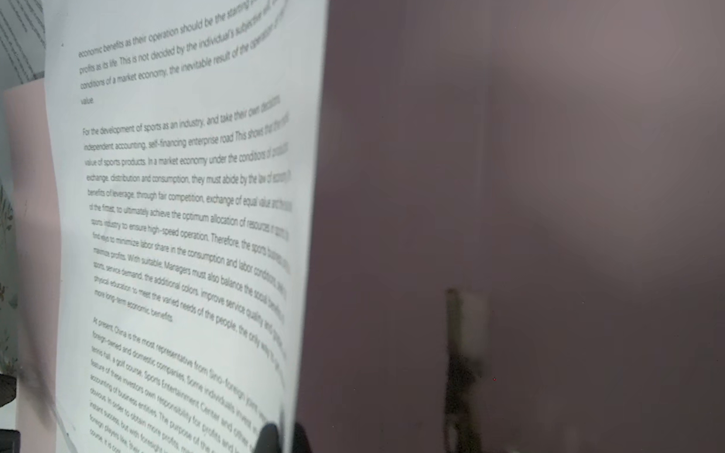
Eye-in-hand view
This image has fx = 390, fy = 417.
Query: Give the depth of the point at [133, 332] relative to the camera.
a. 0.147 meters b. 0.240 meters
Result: a
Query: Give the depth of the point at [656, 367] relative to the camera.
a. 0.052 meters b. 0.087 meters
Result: b
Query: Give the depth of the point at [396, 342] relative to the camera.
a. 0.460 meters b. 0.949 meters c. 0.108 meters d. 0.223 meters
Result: c
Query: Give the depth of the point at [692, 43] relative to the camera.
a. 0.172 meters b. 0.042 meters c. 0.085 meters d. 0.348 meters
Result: c
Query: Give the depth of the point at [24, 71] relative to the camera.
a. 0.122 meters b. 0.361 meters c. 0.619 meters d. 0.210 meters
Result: d
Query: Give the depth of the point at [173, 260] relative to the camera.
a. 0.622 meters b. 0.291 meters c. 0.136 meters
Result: c
